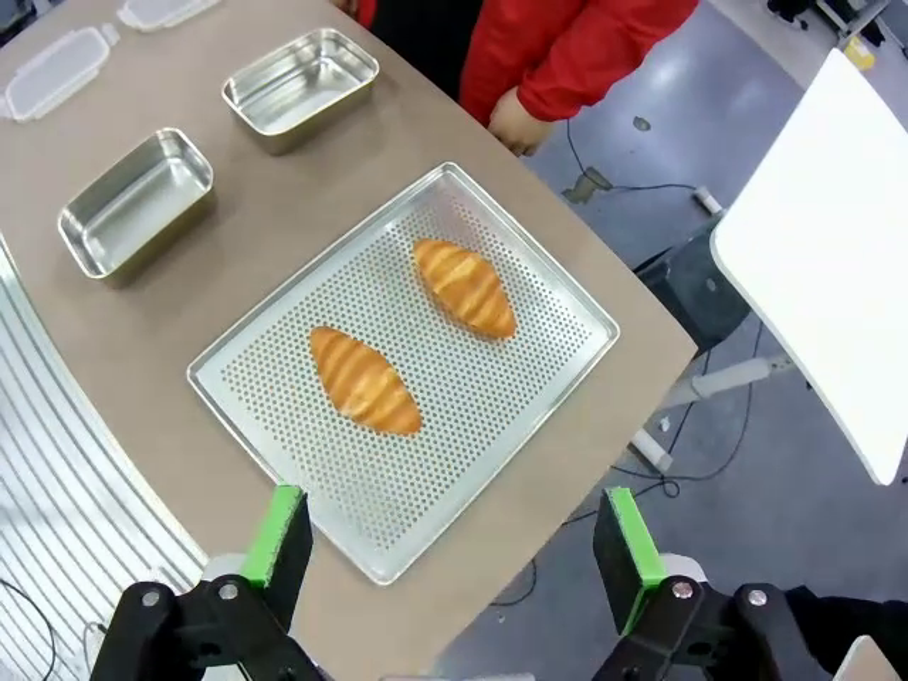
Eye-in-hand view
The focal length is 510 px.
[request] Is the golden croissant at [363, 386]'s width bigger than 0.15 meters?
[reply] no
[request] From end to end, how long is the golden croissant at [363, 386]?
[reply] 0.145 meters
